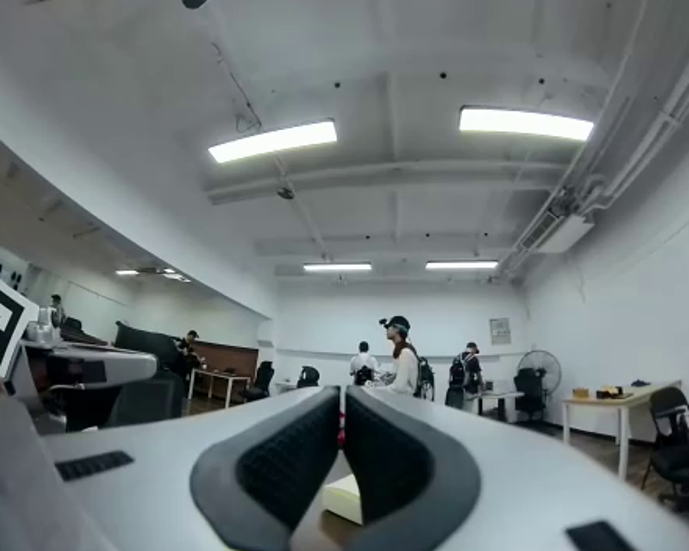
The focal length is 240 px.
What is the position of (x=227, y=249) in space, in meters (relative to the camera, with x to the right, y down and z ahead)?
(-2.050, -0.451, 3.887)

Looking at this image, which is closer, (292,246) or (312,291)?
(292,246)

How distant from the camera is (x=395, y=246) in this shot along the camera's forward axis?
408.3 centimetres

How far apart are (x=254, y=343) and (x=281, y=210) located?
3147mm

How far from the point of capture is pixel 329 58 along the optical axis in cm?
171.5

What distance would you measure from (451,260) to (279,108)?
10.541ft

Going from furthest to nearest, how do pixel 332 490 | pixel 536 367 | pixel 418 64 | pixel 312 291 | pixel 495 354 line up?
1. pixel 312 291
2. pixel 495 354
3. pixel 536 367
4. pixel 418 64
5. pixel 332 490

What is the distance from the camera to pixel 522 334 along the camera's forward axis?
406.1 centimetres

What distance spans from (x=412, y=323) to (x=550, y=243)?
286.3 cm

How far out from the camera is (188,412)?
3545 mm

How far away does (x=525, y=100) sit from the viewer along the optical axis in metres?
1.756

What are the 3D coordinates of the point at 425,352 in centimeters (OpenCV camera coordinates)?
(159.2, 153.5, 442.7)

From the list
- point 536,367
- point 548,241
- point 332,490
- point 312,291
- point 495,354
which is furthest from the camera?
point 312,291

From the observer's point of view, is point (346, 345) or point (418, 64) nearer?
point (418, 64)

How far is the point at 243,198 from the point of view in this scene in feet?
10.617

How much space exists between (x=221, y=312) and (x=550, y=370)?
7.026 m

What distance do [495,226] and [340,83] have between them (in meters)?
3.131

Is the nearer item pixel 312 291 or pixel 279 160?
pixel 279 160

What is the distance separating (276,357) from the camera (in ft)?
16.626

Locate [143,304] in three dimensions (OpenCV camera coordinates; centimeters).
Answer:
(-627.7, 92.9, 604.3)

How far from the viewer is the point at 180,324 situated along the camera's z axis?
222.21 inches

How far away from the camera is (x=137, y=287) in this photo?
6.150m

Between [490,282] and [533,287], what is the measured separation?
34.23 inches
